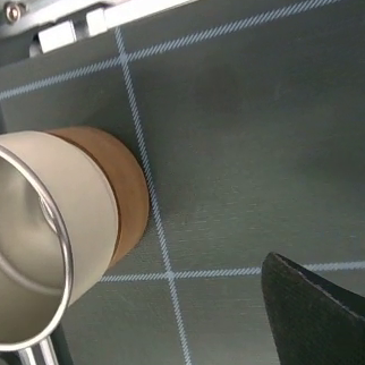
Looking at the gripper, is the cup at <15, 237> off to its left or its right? For the cup at <15, 237>, it's left.
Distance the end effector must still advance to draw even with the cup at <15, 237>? 1.9in in the pointing direction.
